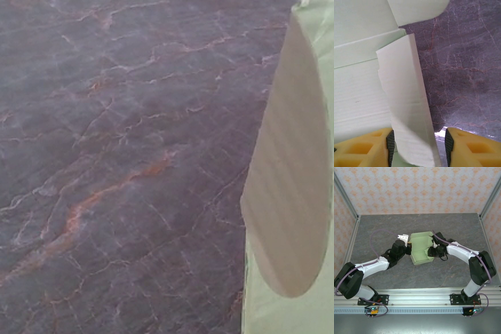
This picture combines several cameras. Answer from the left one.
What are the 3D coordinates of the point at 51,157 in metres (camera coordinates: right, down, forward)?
(-0.072, -0.005, 0.305)

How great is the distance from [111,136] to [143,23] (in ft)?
0.452

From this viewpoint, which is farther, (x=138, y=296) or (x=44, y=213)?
(x=44, y=213)

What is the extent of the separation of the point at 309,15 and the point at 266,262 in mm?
43

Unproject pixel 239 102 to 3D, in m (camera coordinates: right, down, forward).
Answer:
(0.057, -0.050, 0.352)

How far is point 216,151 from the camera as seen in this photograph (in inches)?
12.46

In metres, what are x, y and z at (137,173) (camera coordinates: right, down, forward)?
(-0.018, 0.005, 0.300)

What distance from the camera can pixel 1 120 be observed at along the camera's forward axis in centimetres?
32.4

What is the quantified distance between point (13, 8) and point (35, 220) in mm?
215

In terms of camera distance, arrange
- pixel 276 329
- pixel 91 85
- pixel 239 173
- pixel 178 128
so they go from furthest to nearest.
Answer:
pixel 91 85 → pixel 178 128 → pixel 239 173 → pixel 276 329

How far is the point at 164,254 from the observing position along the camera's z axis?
0.858 ft

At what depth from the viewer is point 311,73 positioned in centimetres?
6.6

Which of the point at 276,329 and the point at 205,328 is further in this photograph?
the point at 205,328

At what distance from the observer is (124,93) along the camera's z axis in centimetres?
34.9

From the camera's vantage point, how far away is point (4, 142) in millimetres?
311

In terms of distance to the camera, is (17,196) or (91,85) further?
(91,85)

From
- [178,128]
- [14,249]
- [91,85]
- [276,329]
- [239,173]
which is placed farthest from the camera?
[91,85]

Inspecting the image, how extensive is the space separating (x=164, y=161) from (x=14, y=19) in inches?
7.44

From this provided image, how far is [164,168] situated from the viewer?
30.4 cm

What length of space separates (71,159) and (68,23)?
0.150m

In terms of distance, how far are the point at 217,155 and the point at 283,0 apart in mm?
230

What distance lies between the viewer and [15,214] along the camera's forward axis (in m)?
0.275

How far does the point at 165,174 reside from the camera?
0.300m
